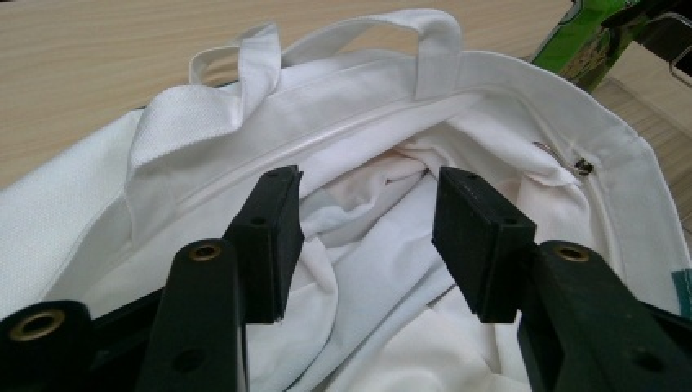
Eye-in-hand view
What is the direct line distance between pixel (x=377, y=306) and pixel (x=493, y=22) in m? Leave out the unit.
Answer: 0.410
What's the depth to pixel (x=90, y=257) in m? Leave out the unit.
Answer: 0.112
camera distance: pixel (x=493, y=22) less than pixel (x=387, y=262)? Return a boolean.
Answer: false
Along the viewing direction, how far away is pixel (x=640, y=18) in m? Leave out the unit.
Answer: 0.222
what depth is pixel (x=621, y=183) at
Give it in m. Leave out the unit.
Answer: 0.181
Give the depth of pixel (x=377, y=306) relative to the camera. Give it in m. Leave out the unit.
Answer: 0.185
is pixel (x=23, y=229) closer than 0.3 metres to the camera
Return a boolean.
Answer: true
